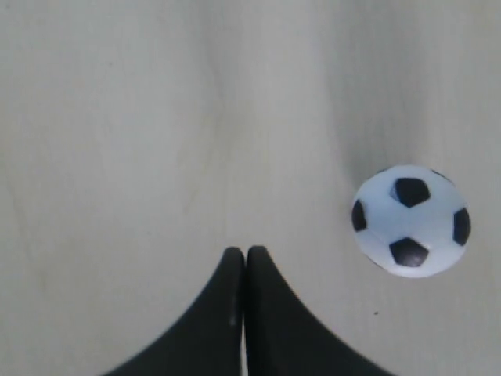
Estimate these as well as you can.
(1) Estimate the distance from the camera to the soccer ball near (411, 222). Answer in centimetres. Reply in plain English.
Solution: Close to 11.0 cm.
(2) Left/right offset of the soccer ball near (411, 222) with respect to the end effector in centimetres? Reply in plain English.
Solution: 4.7 cm to the right.
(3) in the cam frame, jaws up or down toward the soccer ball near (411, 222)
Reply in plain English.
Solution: Move the hand up.
